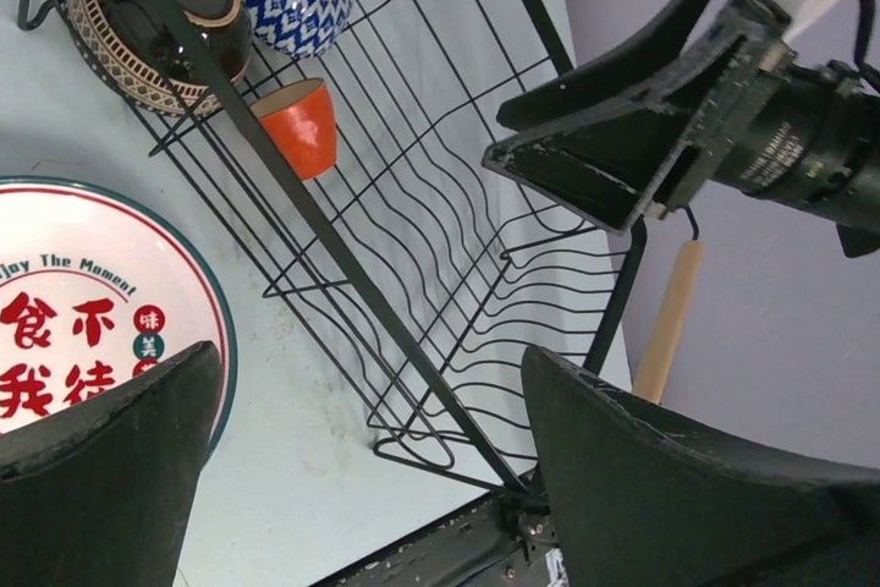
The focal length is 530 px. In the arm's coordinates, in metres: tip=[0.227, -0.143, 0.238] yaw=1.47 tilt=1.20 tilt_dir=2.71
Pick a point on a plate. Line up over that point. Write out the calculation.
Plate: pixel (34, 290)
Spot straight below the gripper: (125, 381)
Gap right in the picture ≈ -0.056 m
Gap up in the picture ≈ 0.047 m
Picture right, in the arm's axes = (cos(yaw), sin(yaw)) = (cos(1.47), sin(1.47)) = (0.101, 0.995)
Picture up, in the arm's axes = (-sin(yaw), cos(yaw)) = (-0.995, 0.101)
Move = gap right × picture right + gap up × picture up = -0.056 × (0.101, 0.995) + 0.047 × (-0.995, 0.101) = (-0.052, -0.051) m
Target = tip + move = (0.227, -0.143) + (-0.052, -0.051) = (0.175, -0.194) m
Distance to move = √((-0.052)² + (-0.051)²) = 0.073 m
Lined up already (within 0.02 m)? 0.073 ≥ 0.02, so no
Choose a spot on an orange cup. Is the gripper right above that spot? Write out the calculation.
Orange cup: pixel (293, 113)
Spot straight below the gripper: (125, 381)
Gap right in the picture ≈ 0.063 m
Gap up in the picture ≈ 0.166 m
Picture right, in the arm's axes = (cos(yaw), sin(yaw)) = (cos(1.47), sin(1.47)) = (0.101, 0.995)
Picture up, in the arm's axes = (-sin(yaw), cos(yaw)) = (-0.995, 0.101)
Move = gap right × picture right + gap up × picture up = 0.063 × (0.101, 0.995) + 0.166 × (-0.995, 0.101) = (-0.159, 0.079) m
Target = tip + move = (0.227, -0.143) + (-0.159, 0.079) = (0.068, -0.064) m
Distance to move = √((-0.159)² + 0.079²) = 0.178 m
Lined up (within 0.02 m)? 0.178 ≥ 0.02, so no
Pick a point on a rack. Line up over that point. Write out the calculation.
Rack: pixel (434, 269)
Spot straight below the gripper: (125, 381)
Gap right in the picture ≈ 0.272 m
Gap up in the picture ≈ 0.113 m
Picture right, in the arm's axes = (cos(yaw), sin(yaw)) = (cos(1.47), sin(1.47)) = (0.101, 0.995)
Picture up, in the arm's axes = (-sin(yaw), cos(yaw)) = (-0.995, 0.101)
Move = gap right × picture right + gap up × picture up = 0.272 × (0.101, 0.995) + 0.113 × (-0.995, 0.101) = (-0.085, 0.282) m
Target = tip + move = (0.227, -0.143) + (-0.085, 0.282) = (0.142, 0.139) m
Distance to move = √((-0.085)² + 0.282²) = 0.295 m
Lined up already (within 0.02 m)? 0.295 ≥ 0.02, so no
